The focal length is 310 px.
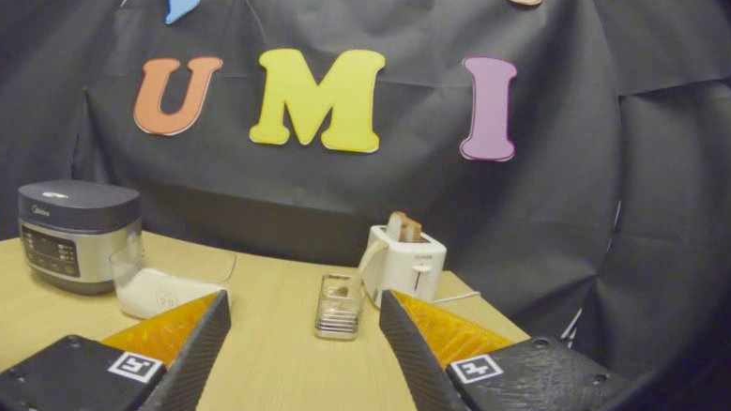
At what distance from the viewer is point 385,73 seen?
0.74 metres

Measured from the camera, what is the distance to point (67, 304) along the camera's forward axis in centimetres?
30.0

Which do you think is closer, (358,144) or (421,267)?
(421,267)

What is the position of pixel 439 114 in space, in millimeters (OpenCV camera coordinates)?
(193, -252, 727)

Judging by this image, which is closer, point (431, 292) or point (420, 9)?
point (431, 292)

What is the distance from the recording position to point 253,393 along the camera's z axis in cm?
28.7

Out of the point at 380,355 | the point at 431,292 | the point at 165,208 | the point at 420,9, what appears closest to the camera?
the point at 380,355

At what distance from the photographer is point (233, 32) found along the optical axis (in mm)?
776

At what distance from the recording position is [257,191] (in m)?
0.79

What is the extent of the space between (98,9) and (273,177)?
3.756 ft

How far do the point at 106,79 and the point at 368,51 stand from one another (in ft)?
3.17

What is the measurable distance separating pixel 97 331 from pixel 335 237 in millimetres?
619

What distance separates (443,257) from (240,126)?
0.65 metres

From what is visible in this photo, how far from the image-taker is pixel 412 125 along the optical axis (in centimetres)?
74.2

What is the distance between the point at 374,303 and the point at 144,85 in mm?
1054

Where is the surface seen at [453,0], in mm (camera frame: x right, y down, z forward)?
(307, -670, 706)

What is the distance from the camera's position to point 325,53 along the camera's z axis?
74.9cm

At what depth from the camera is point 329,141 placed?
76.6cm

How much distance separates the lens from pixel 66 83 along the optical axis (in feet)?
2.08

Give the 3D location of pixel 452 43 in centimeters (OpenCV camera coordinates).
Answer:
(26.3, -48.5, 71.7)

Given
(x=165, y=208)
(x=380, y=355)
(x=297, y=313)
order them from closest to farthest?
(x=380, y=355), (x=297, y=313), (x=165, y=208)

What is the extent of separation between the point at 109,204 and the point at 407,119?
27.09 inches
